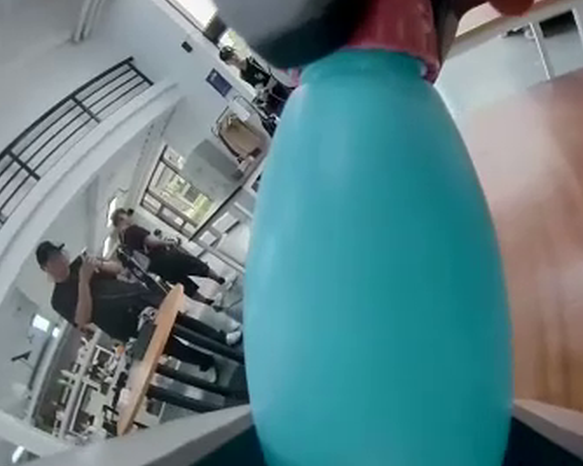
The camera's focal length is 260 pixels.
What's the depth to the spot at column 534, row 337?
0.131 m.

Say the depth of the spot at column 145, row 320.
1.769 m.

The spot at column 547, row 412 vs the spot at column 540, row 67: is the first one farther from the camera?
No.

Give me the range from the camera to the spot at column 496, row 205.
0.241 m.

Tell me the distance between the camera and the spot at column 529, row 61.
1.565 m.

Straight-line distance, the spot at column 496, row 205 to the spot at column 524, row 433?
0.284 m.

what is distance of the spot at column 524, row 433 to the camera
0.036 m.

